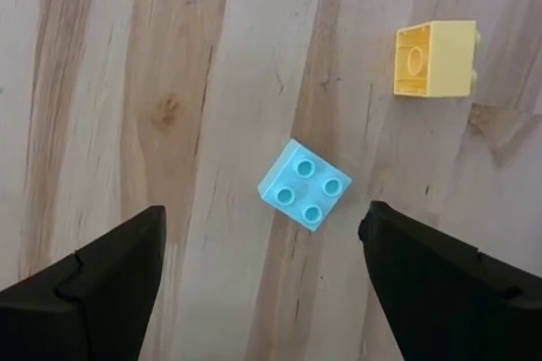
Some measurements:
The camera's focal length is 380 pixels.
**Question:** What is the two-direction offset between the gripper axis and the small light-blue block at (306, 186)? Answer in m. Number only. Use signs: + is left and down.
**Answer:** [-0.026, +0.020]

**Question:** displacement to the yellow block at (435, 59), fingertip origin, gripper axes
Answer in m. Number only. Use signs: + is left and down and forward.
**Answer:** [-0.077, -0.038, +0.066]

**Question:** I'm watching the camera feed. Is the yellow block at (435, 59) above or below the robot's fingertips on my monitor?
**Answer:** above

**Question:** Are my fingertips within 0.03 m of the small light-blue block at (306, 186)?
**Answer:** no

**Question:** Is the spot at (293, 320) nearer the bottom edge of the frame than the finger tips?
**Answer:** yes

